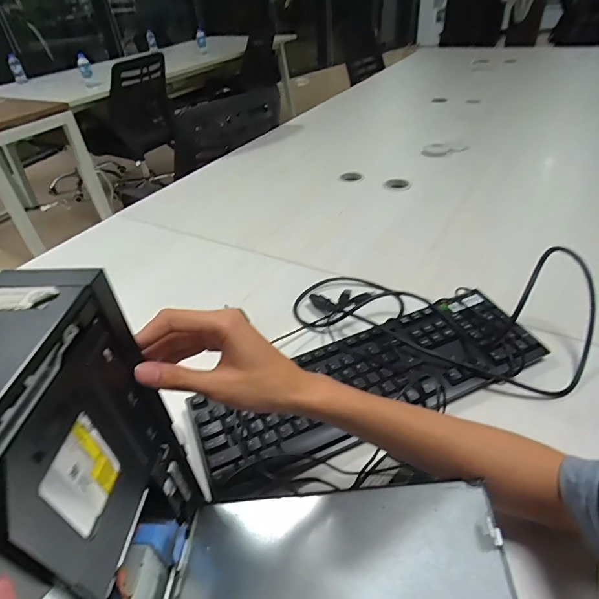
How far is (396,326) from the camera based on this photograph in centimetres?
55.5

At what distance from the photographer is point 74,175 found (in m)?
2.33

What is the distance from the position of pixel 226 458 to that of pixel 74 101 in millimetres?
2023

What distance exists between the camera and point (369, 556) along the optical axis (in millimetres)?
321

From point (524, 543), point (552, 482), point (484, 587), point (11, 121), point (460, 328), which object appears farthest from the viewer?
point (11, 121)

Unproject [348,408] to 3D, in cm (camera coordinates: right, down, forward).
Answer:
(3.9, 8.7, 32.2)

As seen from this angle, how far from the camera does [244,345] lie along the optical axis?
0.991 ft

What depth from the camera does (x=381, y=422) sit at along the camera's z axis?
1.074 feet

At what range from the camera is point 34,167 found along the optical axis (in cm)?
226.0

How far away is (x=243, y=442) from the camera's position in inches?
17.23

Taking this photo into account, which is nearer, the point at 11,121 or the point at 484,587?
the point at 484,587

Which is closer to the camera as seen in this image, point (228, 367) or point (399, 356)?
point (228, 367)

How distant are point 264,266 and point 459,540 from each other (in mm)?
550

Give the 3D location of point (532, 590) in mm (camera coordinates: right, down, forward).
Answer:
(197, 246, 339)

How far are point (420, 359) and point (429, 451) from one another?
0.19 m

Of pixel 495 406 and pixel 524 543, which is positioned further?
pixel 495 406

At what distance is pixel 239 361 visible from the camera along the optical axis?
302 millimetres

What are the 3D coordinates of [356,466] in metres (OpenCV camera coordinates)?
(0.060, 0.174, 0.420)

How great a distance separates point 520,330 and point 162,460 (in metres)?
0.47

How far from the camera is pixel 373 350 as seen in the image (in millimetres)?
525

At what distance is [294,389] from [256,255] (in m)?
0.48

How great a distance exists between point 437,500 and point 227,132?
3.961 ft

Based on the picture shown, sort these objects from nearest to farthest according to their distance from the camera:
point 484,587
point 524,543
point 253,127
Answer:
point 484,587
point 524,543
point 253,127
